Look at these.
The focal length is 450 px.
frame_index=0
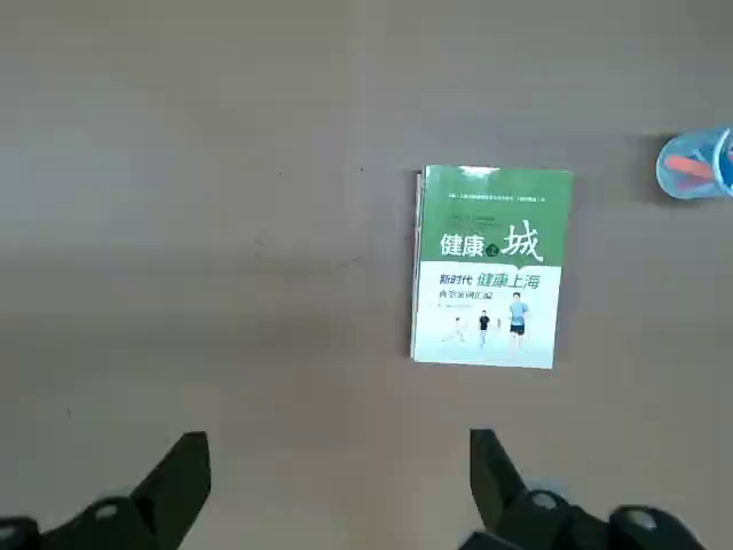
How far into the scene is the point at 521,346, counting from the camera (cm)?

roughly 55 centimeters

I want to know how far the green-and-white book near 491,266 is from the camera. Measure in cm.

roughly 54 centimeters

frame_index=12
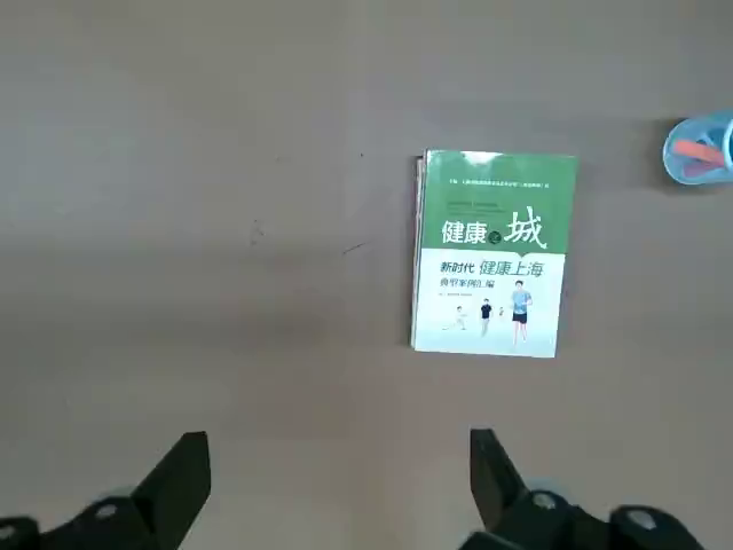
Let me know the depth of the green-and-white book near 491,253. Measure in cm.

roughly 52 centimeters

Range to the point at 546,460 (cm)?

roughly 61 centimeters

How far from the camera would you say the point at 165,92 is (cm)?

roughly 53 centimeters

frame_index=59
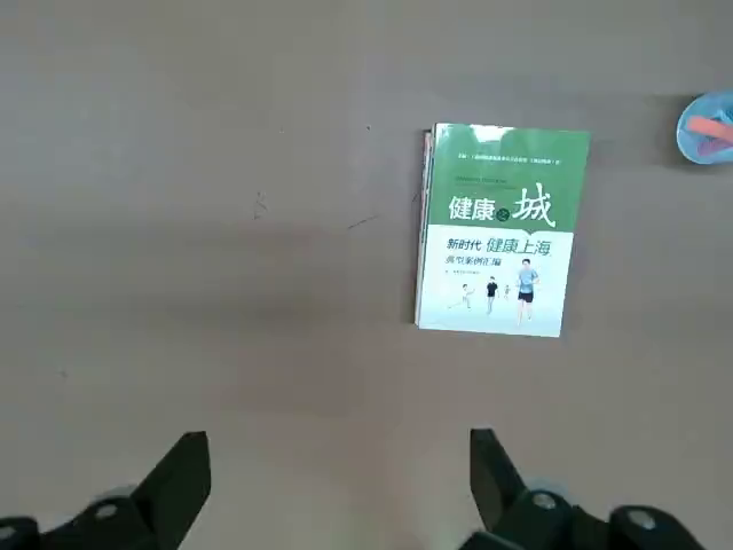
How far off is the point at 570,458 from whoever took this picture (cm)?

roughly 62 centimeters

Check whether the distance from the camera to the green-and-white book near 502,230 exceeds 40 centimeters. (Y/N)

Y

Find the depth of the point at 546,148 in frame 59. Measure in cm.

roughly 49 centimeters

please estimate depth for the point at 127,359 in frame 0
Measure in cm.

roughly 59 centimeters

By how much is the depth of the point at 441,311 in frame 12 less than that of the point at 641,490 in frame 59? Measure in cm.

9 centimeters

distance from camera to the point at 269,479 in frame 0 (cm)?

roughly 62 centimeters

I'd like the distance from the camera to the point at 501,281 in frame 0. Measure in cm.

roughly 54 centimeters

